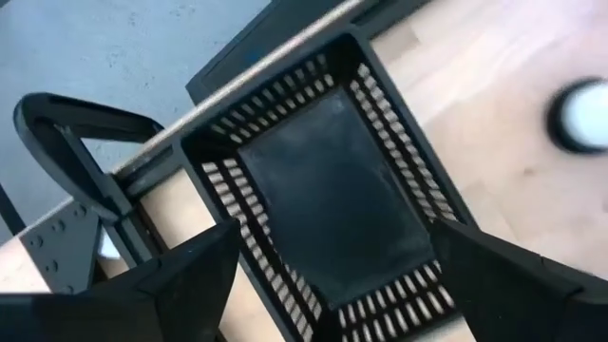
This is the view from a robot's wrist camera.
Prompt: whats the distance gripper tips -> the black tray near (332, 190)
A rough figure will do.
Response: 10 centimeters.

